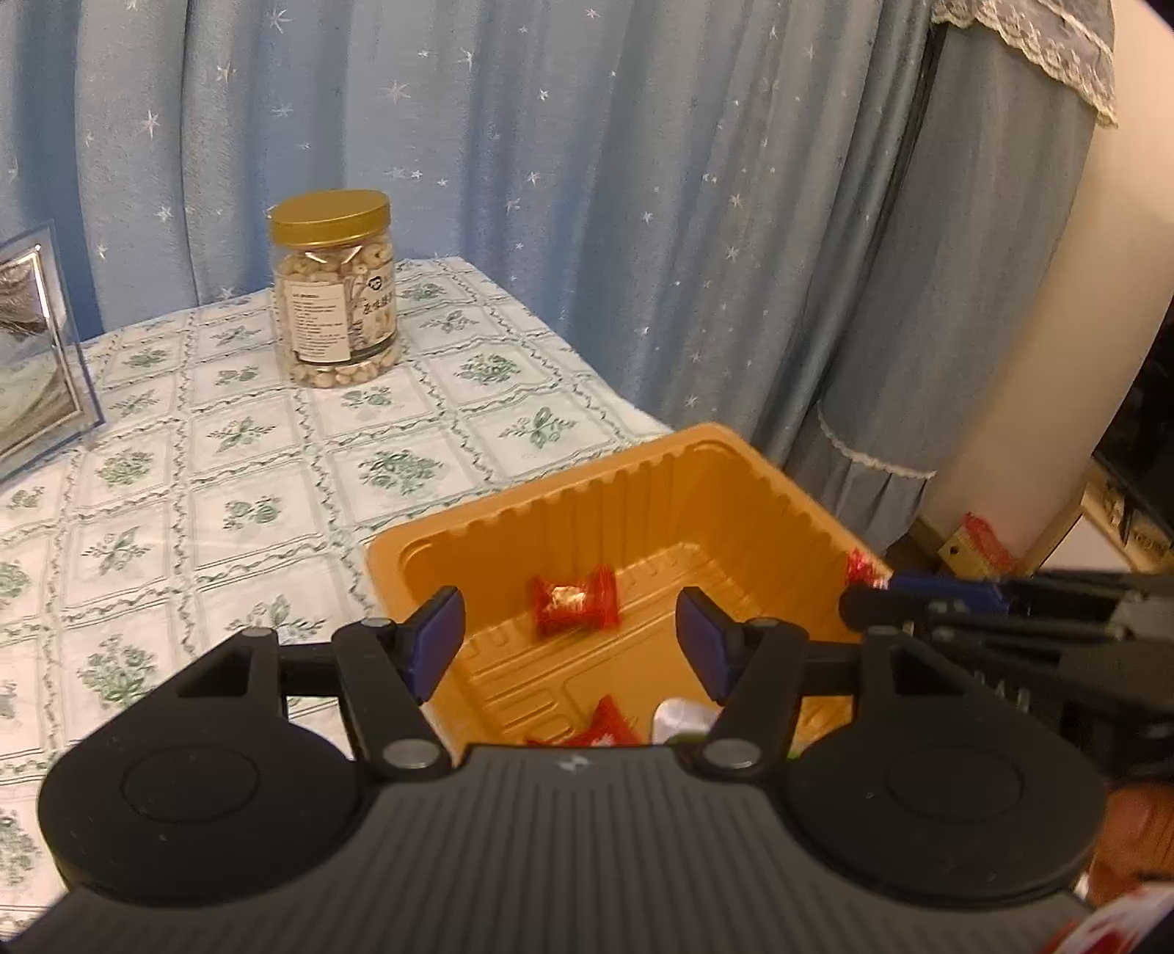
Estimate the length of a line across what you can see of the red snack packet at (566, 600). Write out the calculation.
True size ~ 4.2 cm
Edge pixels: (534, 604), (617, 595)
Apparent size = sqrt((617 - 534)**2 + (604 - 595)**2) = 83 px
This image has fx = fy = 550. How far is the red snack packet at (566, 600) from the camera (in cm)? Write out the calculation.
Depth = focal length * true size / apparent size = 550 * 4.2 / 83 = 27.8 cm
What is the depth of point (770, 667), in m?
0.082
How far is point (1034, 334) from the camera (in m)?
0.964
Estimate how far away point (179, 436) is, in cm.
33.4
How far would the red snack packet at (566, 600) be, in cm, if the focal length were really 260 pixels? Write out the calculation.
Depth = focal length * true size / apparent size = 260 * 4.2 / 83 = 13.2 cm
